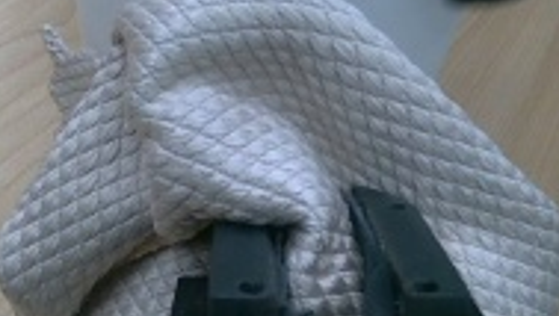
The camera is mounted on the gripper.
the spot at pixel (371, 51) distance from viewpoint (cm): 8.8
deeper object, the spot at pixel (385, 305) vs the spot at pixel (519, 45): spot at pixel (519, 45)
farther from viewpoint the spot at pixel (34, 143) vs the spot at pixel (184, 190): spot at pixel (34, 143)
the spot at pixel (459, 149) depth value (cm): 9.2
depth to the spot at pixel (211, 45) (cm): 8.6
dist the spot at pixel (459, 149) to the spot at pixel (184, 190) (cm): 3.9
